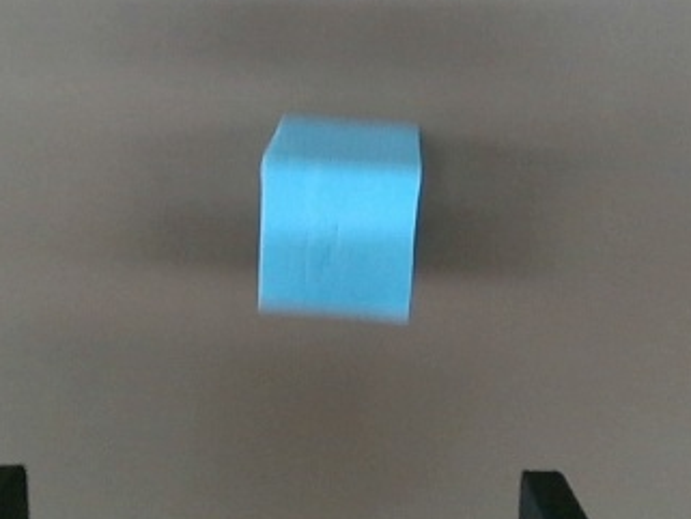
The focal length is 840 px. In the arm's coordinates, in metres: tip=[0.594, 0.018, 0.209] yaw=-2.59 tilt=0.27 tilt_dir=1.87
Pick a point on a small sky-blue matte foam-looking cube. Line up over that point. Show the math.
Small sky-blue matte foam-looking cube: pixel (339, 177)
Spot straight below the gripper: (329, 194)
Gap right in the picture ~ 0.004 m
Gap up in the picture ~ 0.006 m
Picture right, in the arm's axes = (cos(yaw), sin(yaw)) = (cos(-2.59), sin(-2.59)) = (-0.852, -0.524)
Picture up, in the arm's axes = (-sin(yaw), cos(yaw)) = (0.524, -0.852)
Move = gap right * picture right + gap up * picture up = 0.004 * (-0.852, -0.524) + 0.006 * (0.524, -0.852) = (0.000, -0.007) m
Goal = tip + move = (0.594, 0.018) + (0.000, -0.007) = (0.594, 0.011) m
Distance to move = sqrt(0.000**2 + (-0.007)**2) = 0.007 m
Lined up before moving (within 0.02 m)? 0.007 < 0.02, so yes
